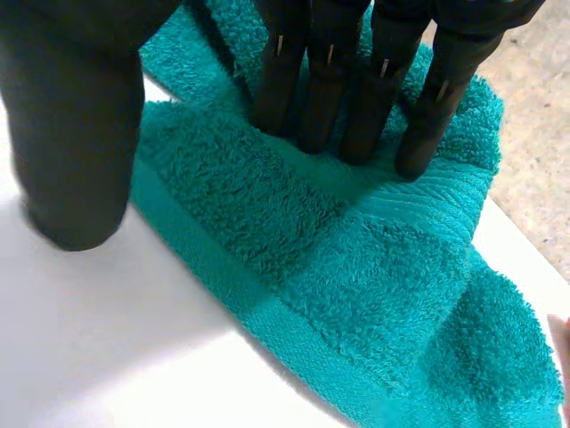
The depth of the point at [542, 127] is 0.51 m.
The depth of the point at [531, 188] is 0.53 m.
The depth of the point at [516, 214] is 0.55 m.
The depth of the point at [567, 138] is 0.50 m.
The depth of the point at [540, 232] is 0.54 m.
The depth of the point at [557, 233] is 0.52 m.
The point at [493, 238] appears at a camera distance of 0.40 m.
